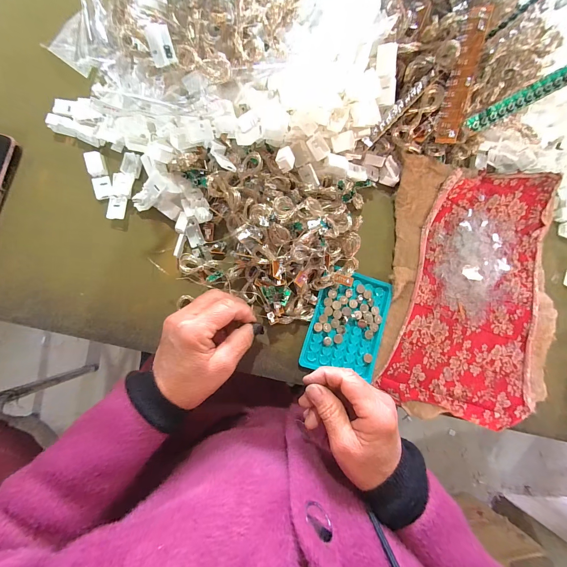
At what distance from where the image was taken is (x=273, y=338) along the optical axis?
1.122 feet

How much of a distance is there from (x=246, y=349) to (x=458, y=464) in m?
1.226

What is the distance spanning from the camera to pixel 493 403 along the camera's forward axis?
0.358m

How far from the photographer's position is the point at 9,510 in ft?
0.703

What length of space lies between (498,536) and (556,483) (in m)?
0.493

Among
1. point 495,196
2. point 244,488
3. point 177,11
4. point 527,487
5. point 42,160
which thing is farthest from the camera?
point 527,487

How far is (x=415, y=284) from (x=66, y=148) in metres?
0.459

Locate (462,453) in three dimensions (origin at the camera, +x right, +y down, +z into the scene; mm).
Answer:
(687, 654, 1064)

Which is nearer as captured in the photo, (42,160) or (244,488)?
(244,488)

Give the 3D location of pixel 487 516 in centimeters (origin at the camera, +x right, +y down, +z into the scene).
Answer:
(67.4, 77.1, 91.6)

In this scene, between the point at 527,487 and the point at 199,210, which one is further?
the point at 527,487

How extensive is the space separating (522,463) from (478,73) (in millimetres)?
1413

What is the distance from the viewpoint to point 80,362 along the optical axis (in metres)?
0.933

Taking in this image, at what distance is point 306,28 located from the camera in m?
0.308

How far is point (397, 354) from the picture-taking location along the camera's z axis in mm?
349

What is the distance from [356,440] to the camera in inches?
9.95

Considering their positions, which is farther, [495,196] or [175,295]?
[495,196]

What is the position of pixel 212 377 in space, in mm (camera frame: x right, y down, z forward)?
(-65, 86, 255)

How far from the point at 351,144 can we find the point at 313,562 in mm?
368

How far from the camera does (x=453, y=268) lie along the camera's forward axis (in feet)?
1.217

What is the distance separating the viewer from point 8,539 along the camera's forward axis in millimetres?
208

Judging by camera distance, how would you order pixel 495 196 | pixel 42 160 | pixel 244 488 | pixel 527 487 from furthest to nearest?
pixel 527 487
pixel 495 196
pixel 42 160
pixel 244 488

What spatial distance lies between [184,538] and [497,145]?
21.29 inches
